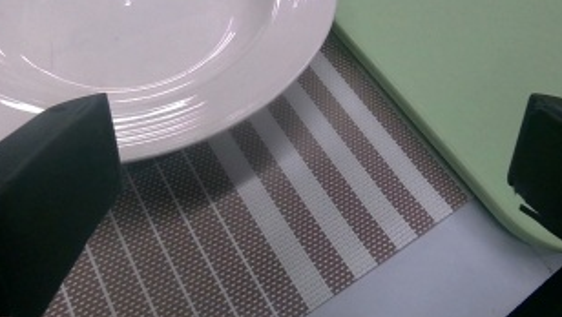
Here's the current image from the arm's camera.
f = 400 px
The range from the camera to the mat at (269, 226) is 17 centimeters.
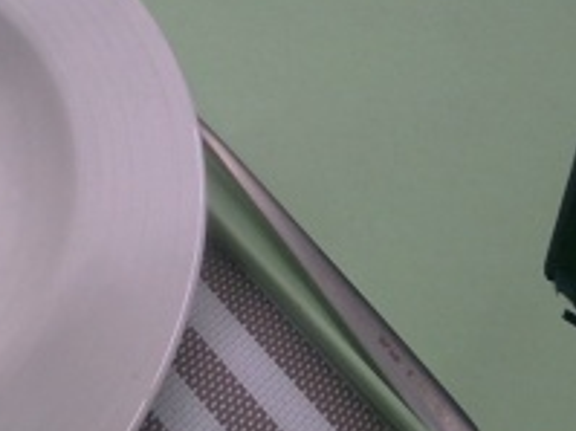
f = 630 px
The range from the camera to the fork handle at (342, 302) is 18 centimeters.
